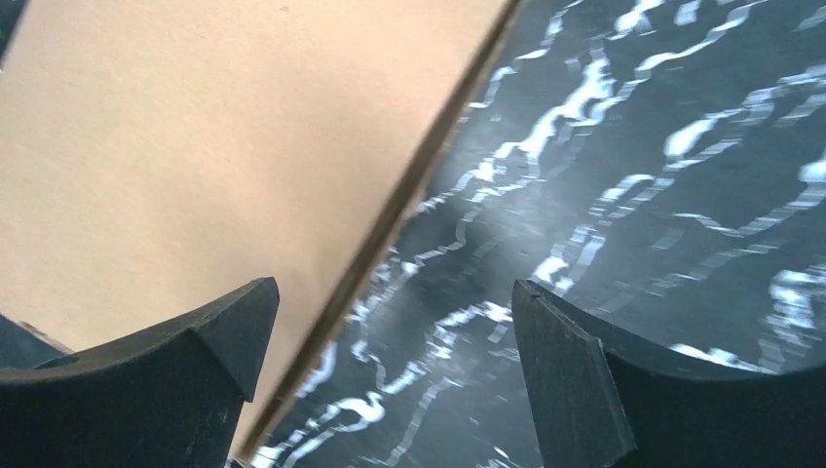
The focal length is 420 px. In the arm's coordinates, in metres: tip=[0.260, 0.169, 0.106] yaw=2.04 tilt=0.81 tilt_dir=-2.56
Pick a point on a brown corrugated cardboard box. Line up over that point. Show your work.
Brown corrugated cardboard box: at (213, 121)
Where the gripper would land: (417, 258)
Gap right in the picture ≈ -0.081 m
Gap up in the picture ≈ 0.066 m
Picture right, in the arm's axes = (cos(yaw), sin(yaw)) = (cos(2.04), sin(2.04)) = (-0.452, 0.892)
Picture up, in the arm's axes = (-sin(yaw), cos(yaw)) = (-0.892, -0.452)
Move = gap right × picture right + gap up × picture up = -0.081 × (-0.452, 0.892) + 0.066 × (-0.892, -0.452) = (-0.022, -0.102) m
New position = tip + move = (0.260, 0.169) + (-0.022, -0.102) = (0.238, 0.067) m
Length of the move = √((-0.022)² + (-0.102)²) = 0.104 m
Already lined up (within 0.02 m)? 0.104 ≥ 0.02, so no
